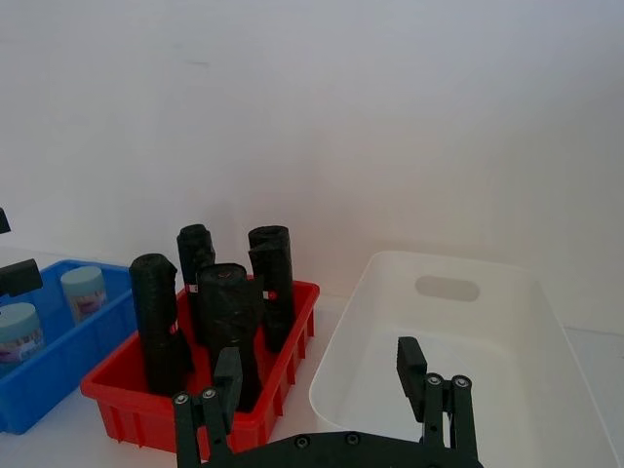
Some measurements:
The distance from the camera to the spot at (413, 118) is 492 millimetres.
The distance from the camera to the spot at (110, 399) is 335 millimetres.
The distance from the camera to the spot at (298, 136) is 543 millimetres.
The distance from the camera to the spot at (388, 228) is 557 millimetres.
